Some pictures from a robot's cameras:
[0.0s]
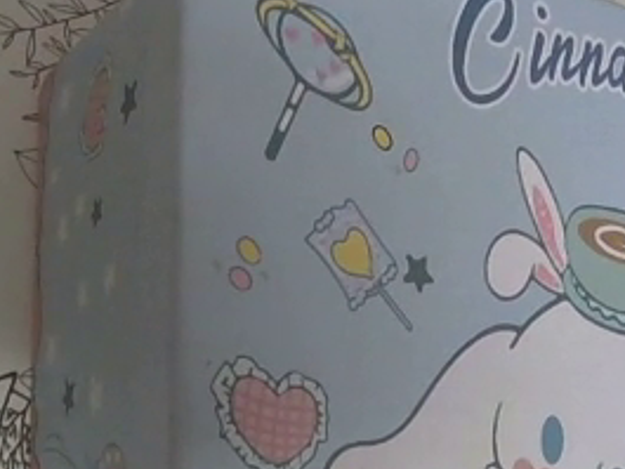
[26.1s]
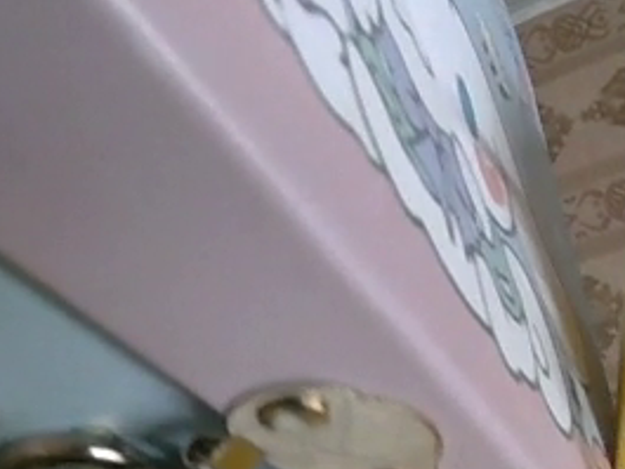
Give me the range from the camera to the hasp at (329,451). 6.8 cm
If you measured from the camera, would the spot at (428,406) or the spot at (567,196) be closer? the spot at (428,406)
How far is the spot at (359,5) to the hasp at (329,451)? 3.3 cm
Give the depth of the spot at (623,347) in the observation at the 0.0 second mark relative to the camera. 17.1 cm
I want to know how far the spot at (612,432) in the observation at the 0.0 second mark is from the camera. 16.7 cm
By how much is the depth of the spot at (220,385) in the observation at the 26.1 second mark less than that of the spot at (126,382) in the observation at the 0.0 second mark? 7.6 cm
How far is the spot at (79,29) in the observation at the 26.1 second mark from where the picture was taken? 3.9 cm
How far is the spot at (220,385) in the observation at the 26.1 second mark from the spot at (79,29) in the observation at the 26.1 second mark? 2.9 cm
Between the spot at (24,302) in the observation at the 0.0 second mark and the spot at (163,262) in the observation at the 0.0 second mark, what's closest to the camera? the spot at (163,262) in the observation at the 0.0 second mark
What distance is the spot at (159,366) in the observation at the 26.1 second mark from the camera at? 5.9 cm
